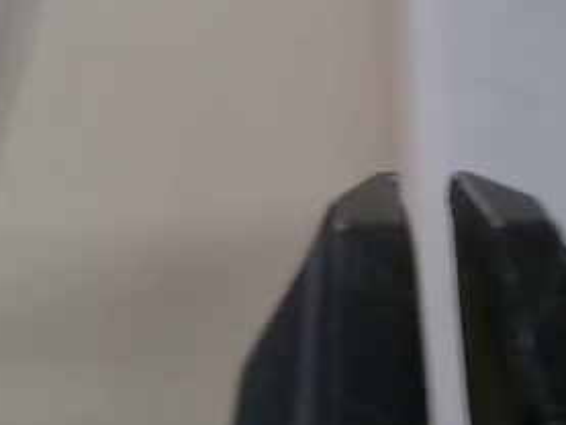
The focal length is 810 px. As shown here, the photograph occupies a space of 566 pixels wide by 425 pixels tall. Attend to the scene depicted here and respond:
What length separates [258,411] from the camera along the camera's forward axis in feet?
0.219

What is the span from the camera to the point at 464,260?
0.084 meters

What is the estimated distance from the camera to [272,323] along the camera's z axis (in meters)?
0.074

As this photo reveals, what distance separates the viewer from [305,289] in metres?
0.075

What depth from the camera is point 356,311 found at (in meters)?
0.070
